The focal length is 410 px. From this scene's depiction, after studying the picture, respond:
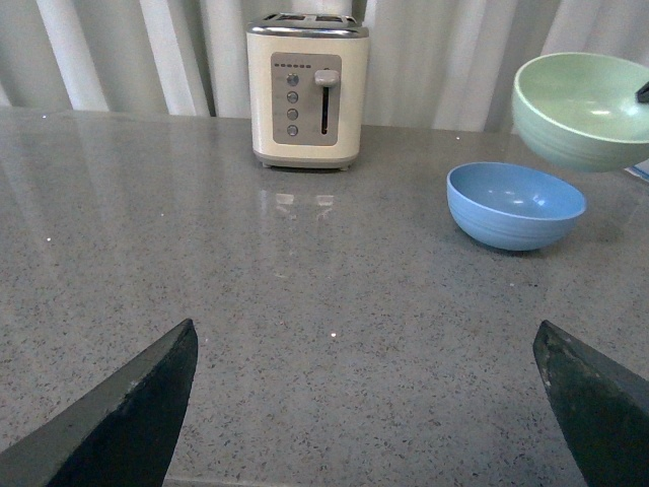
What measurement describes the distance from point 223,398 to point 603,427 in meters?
0.22

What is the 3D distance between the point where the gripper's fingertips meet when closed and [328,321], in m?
0.22

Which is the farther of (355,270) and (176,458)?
(355,270)

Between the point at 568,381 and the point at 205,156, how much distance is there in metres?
0.61

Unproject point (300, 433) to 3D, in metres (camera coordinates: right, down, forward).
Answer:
(-0.014, 0.107, 0.234)

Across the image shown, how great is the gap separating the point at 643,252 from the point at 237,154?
1.776 feet

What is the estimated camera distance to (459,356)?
292mm

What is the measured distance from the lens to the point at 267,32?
46.7 centimetres

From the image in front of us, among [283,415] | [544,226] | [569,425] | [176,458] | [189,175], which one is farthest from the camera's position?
[189,175]

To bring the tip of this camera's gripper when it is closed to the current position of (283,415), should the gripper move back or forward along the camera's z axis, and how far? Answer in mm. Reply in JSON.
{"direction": "forward", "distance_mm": 142}

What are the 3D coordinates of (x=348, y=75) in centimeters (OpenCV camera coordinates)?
(2.9, -21.1, 48.9)

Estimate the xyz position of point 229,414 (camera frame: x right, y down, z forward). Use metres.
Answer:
(-0.057, 0.099, 0.243)

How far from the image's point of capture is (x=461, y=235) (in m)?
0.44

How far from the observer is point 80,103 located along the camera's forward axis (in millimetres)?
813

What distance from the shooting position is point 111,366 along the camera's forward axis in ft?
0.88

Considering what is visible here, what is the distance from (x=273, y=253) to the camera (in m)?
0.40

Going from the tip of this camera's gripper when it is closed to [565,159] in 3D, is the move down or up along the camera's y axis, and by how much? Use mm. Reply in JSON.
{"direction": "up", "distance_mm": 100}

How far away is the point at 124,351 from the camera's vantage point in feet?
0.93

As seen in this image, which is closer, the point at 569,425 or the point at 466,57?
the point at 569,425

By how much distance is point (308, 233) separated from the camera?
1.426ft

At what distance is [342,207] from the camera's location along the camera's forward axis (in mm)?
490

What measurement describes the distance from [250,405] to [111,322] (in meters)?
0.14

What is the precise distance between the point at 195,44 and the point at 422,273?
62.3cm

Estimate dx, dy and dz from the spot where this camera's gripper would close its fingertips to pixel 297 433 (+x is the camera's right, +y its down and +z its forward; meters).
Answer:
(-0.024, 0.085, 0.132)

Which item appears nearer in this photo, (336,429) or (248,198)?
(336,429)

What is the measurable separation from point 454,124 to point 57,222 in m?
0.69

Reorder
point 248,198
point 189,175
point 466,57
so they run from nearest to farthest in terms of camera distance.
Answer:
point 248,198, point 189,175, point 466,57
